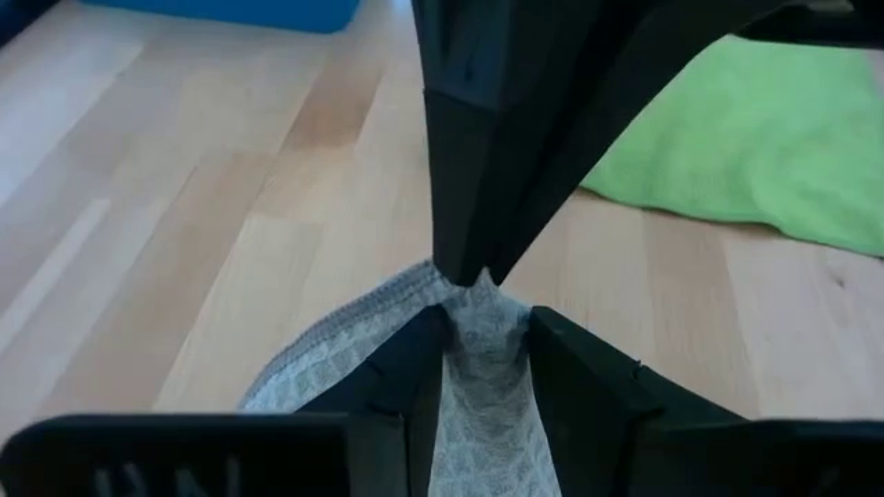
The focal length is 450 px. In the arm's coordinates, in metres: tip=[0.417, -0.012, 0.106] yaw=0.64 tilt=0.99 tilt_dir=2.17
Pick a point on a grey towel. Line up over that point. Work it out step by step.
Grey towel: at (492, 461)
Where the gripper would land: (487, 330)
Gap right in the picture ≈ 0.005 m
Gap up in the picture ≈ -0.024 m
Picture right, in the arm's axes = (cos(yaw), sin(yaw)) = (cos(0.64), sin(0.64)) = (0.802, 0.597)
Picture up, in the arm's axes = (-sin(yaw), cos(yaw)) = (-0.597, 0.802)
Move = gap right · picture right + gap up · picture up = 0.005 · (0.802, 0.597) + (-0.024) · (-0.597, 0.802) = (0.018, -0.016) m
New position = tip + move = (0.417, -0.012) + (0.018, -0.016) = (0.435, -0.028) m
Length of the move = √(0.018² + (-0.016)²) = 0.024 m
Lined up already (within 0.02 m)? 0.024 ≥ 0.02, so no
